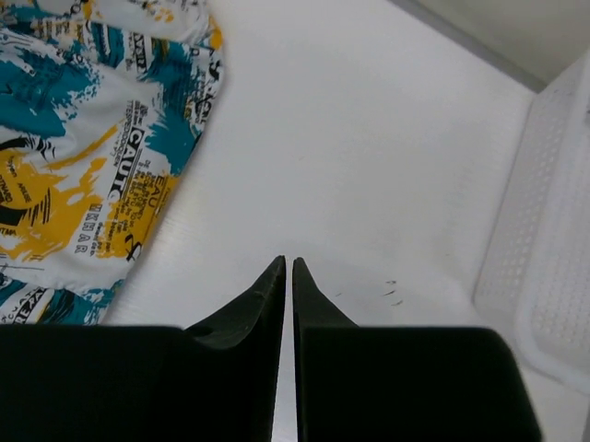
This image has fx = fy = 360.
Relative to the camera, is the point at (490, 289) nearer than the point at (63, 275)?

No

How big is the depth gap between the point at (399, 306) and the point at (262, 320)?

298 mm

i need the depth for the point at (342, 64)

392 mm

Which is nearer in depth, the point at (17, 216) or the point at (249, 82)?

The point at (17, 216)

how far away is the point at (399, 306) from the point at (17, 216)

343 mm

